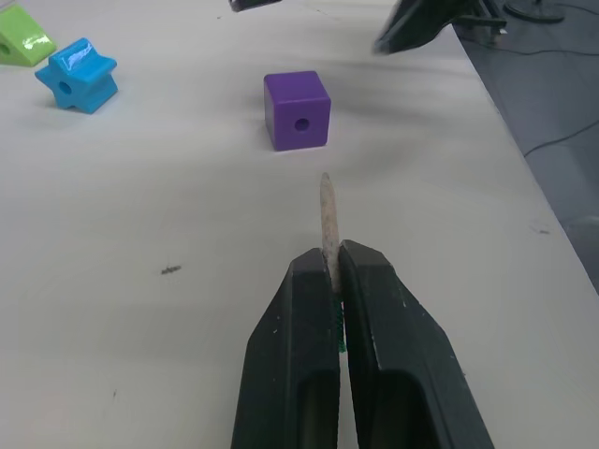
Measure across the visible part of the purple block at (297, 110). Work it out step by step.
True size ~ 3.9 cm
Opposite edges: (295, 72), (300, 148)
Apparent size = sqrt((300 - 295)**2 + (148 - 72)**2) = 76 px
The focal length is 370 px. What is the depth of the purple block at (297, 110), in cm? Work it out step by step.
Depth = focal length * true size / apparent size = 370 * 3.9 / 76 = 19.0 cm
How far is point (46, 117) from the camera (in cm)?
20.5
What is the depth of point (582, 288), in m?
0.142
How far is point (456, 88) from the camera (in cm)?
24.5
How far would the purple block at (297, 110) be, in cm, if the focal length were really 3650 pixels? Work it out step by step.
Depth = focal length * true size / apparent size = 3650 * 3.9 / 76 = 187.3 cm
